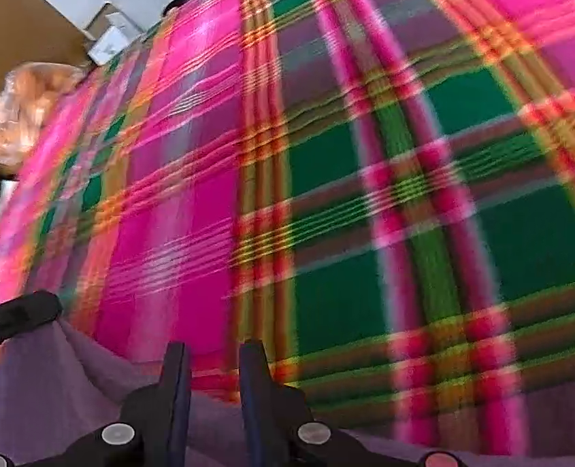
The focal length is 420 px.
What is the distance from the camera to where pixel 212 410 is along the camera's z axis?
0.441 ft

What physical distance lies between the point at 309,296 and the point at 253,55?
0.651 feet

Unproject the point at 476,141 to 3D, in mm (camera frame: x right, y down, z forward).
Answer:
(75, -35, 149)

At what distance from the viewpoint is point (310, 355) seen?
13.9 cm

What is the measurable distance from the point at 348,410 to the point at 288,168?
11.5cm

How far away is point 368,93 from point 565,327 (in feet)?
0.460

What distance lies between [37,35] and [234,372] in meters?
1.233

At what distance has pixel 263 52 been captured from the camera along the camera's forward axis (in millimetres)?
275

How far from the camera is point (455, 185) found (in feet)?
0.475

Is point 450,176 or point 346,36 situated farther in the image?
point 346,36

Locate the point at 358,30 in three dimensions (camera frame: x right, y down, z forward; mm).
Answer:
(47, -122, 230)

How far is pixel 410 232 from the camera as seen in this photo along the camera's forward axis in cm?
14.5

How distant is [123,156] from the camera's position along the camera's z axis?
0.301 m

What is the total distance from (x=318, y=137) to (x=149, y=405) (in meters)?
0.147

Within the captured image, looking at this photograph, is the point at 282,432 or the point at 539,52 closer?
the point at 282,432

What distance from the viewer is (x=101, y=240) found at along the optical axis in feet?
0.823

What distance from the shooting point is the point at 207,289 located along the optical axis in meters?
0.180

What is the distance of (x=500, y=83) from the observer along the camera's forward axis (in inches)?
6.16

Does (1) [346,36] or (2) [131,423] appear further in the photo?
(1) [346,36]

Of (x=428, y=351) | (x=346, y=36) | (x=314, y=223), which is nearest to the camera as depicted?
(x=428, y=351)

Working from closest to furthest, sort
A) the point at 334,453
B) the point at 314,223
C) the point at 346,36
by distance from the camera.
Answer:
the point at 334,453 < the point at 314,223 < the point at 346,36

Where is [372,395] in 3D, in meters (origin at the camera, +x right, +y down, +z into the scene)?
(0.028, 0.049, 0.121)

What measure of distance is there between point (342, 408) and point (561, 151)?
118 millimetres
